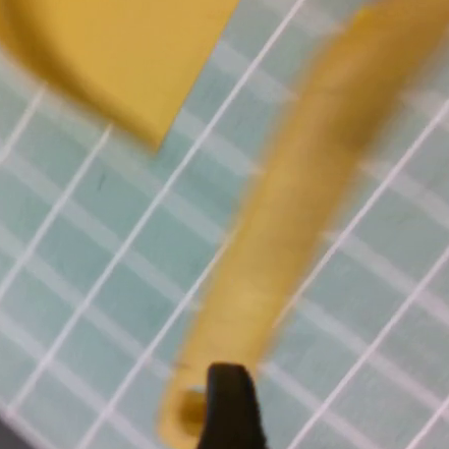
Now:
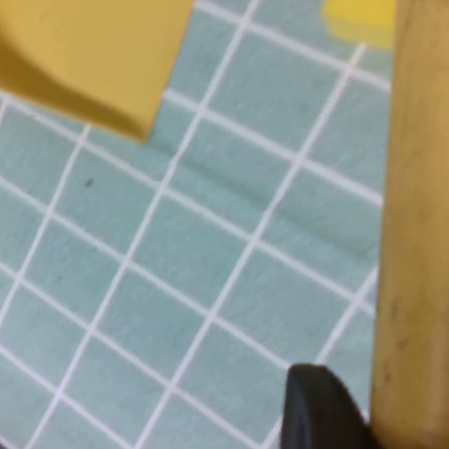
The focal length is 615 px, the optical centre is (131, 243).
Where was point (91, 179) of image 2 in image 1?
[104, 175]
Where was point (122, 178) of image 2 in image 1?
[130, 181]
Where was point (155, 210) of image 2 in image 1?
[154, 209]
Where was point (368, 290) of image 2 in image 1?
[308, 286]
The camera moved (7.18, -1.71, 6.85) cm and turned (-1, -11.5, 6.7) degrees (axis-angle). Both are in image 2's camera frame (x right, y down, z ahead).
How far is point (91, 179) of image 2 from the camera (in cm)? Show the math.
Same point in image 1: (104, 175)
Lens distortion: small
Without the rotation = (104, 175) rotated by (1, 11.5, -6.7) degrees = (219, 160)
Shift in x = 219 - 91 = 128 px
Pixels from centre = 219 - 131 = 88 px
Depth = (focal length * move right - pixels from centre * move ahead) / shift = (615 * 7.18 - 88 * 6.85) / 128 = (4415.7 - 602.8) / 128 = 3812.9 / 128 = 29.8 cm
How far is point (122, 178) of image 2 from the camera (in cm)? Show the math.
Same point in image 1: (130, 181)
Lens distortion: small
Without the rotation = (130, 181) rotated by (1, 11.5, -6.7) degrees = (247, 162)
Shift in x = 247 - 122 = 125 px
Pixels from centre = 247 - 131 = 116 px
Depth = (focal length * move right - pixels from centre * move ahead) / shift = (615 * 7.18 - 116 * 6.85) / 125 = (4415.7 - 794.6) / 125 = 3621.1 / 125 = 29.0 cm
